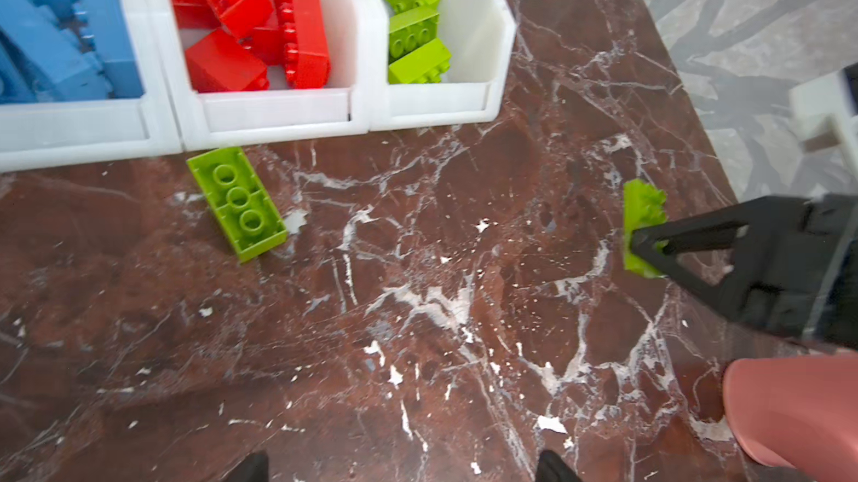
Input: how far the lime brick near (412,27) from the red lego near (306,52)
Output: 121 mm
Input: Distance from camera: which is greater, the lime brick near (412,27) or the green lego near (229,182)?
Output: the lime brick
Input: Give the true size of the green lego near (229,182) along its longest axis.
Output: 67 mm
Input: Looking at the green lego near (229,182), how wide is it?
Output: 33 mm
